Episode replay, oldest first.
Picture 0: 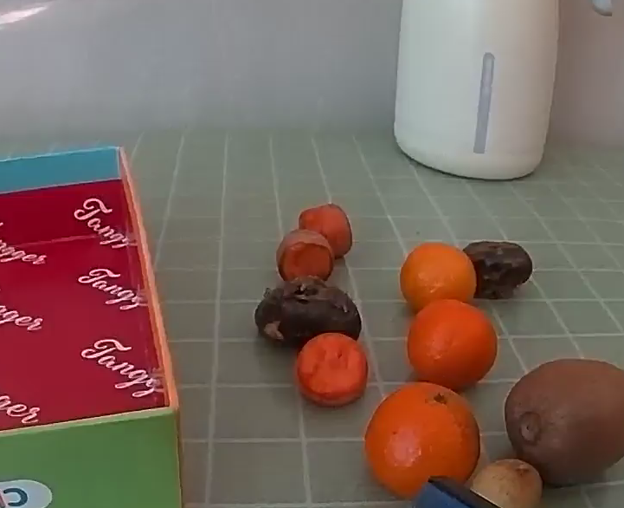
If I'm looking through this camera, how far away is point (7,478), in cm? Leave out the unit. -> 17.0
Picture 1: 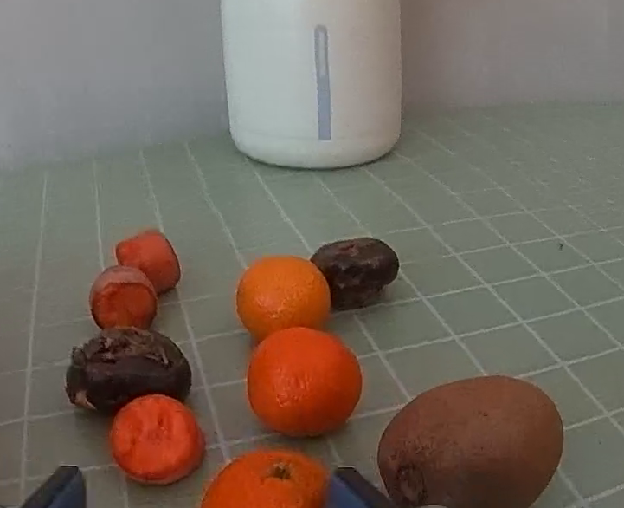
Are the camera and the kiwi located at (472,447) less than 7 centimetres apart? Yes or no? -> No
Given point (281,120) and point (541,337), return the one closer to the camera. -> point (541,337)
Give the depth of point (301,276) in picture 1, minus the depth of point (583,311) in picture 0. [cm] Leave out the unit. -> -7.9
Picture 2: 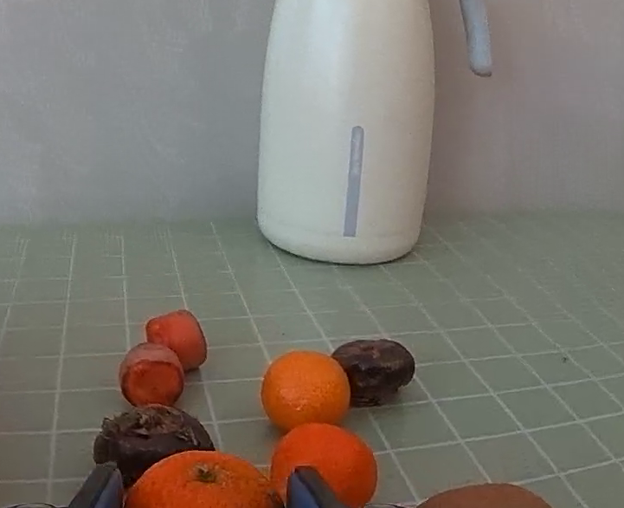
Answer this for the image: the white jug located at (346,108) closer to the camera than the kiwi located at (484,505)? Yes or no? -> No
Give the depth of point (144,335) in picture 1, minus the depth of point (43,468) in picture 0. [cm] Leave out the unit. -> 6.8
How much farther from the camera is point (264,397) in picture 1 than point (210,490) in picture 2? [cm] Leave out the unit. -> 9.4
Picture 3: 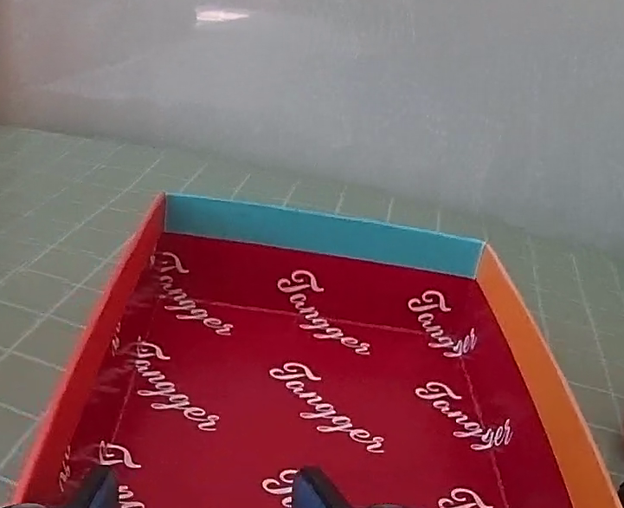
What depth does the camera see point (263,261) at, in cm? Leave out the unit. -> 32.7
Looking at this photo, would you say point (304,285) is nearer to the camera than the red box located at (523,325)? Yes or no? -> No
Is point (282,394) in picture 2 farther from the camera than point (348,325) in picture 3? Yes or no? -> No
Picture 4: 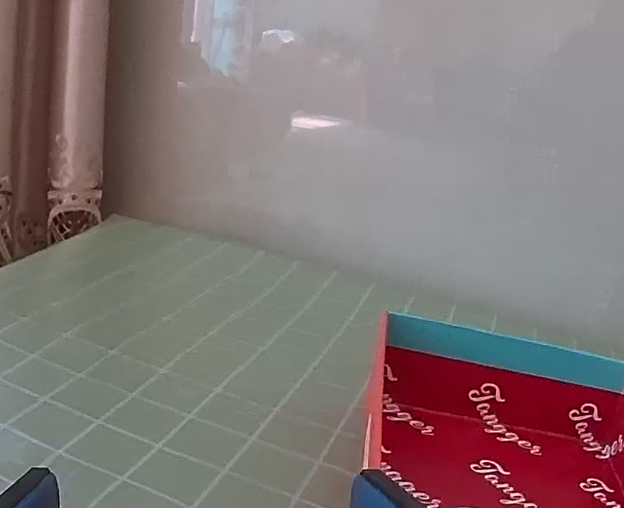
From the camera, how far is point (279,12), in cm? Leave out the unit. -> 61.8
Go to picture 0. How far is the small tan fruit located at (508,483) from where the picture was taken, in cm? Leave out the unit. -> 20.6
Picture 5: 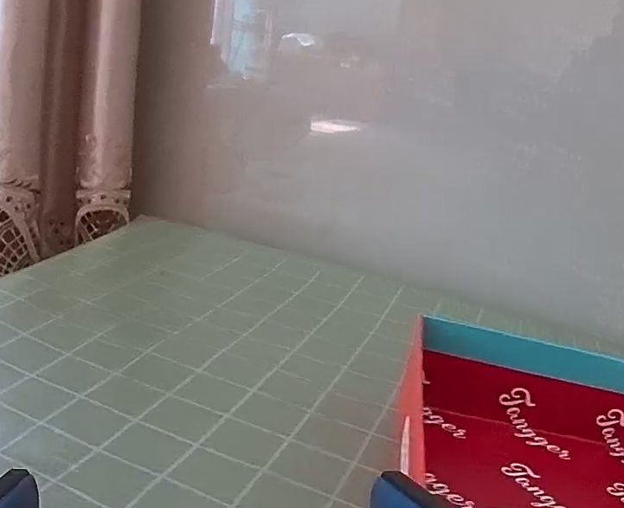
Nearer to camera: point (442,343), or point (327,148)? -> point (442,343)
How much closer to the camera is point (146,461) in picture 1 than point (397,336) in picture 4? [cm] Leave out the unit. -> 18.3
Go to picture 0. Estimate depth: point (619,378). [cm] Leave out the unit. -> 23.1
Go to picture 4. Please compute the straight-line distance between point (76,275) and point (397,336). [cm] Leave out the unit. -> 26.8
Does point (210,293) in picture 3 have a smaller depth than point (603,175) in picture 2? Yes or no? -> Yes
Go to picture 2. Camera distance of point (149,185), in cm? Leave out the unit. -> 54.1
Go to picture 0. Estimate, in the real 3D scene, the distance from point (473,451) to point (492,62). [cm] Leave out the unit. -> 32.6
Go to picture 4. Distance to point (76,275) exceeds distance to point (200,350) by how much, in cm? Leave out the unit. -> 8.4
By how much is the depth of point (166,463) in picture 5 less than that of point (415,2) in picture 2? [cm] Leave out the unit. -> 14.2
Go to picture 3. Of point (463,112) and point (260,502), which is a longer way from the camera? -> point (463,112)
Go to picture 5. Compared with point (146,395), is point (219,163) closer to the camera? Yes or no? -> No
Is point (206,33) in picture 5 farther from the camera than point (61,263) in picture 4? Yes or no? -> Yes
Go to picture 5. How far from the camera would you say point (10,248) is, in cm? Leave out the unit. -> 62.0
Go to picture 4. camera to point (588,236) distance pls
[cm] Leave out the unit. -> 56.8
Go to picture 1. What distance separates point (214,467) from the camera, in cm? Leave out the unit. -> 21.5
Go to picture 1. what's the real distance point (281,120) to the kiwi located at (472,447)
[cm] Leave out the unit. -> 30.9
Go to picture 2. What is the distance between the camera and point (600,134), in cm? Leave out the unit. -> 64.3
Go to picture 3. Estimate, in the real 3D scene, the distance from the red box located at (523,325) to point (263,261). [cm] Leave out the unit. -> 13.3
